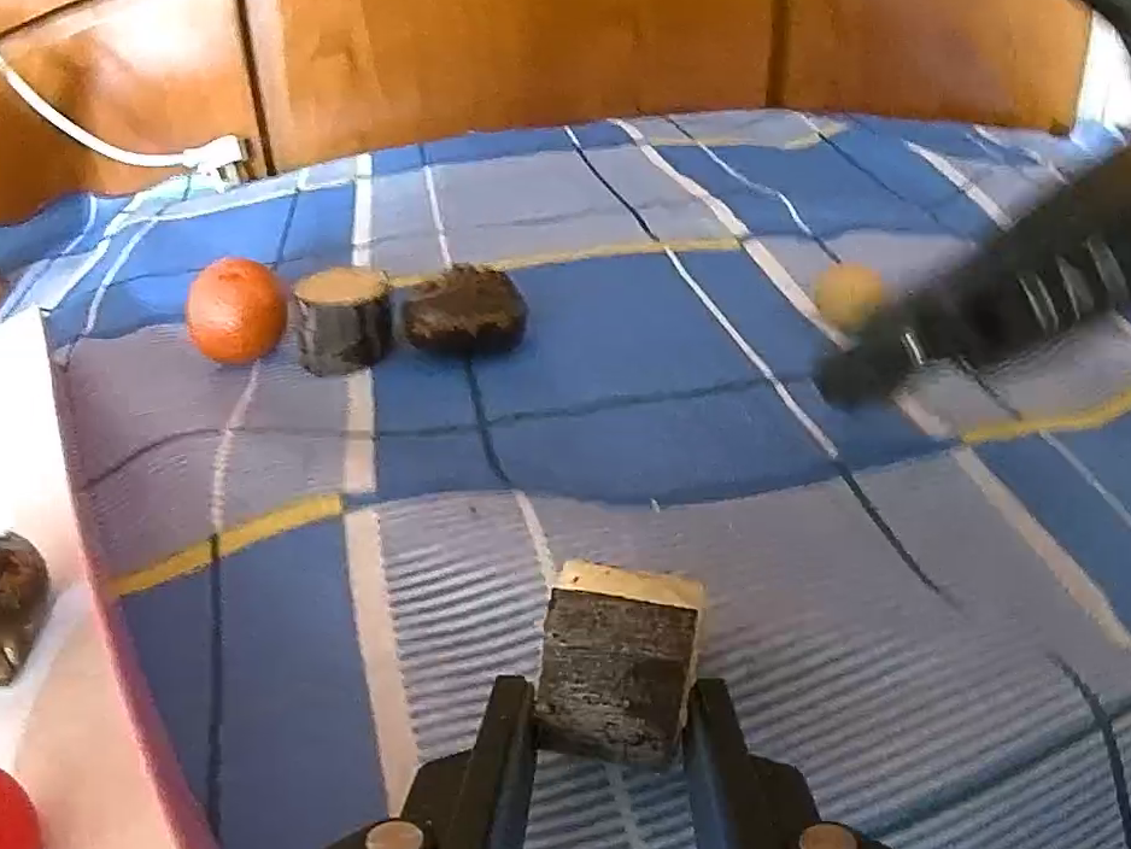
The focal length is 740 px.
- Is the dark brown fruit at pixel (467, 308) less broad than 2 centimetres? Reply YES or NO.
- NO
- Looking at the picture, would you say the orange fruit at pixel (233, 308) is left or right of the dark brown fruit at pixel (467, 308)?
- left
